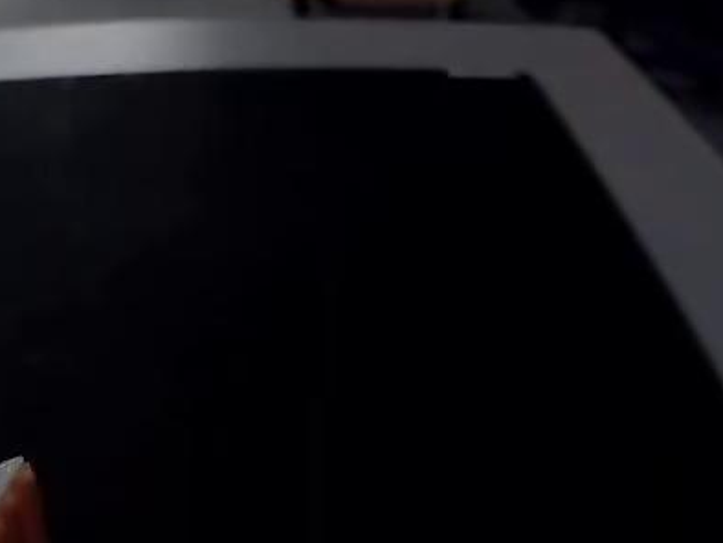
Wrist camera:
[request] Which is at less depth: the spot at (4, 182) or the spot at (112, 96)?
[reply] spot at (4, 182)
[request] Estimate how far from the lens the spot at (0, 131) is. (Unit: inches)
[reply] 29.6
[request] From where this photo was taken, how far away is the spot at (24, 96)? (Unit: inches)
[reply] 32.7
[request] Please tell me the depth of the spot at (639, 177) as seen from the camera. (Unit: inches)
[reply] 27.4
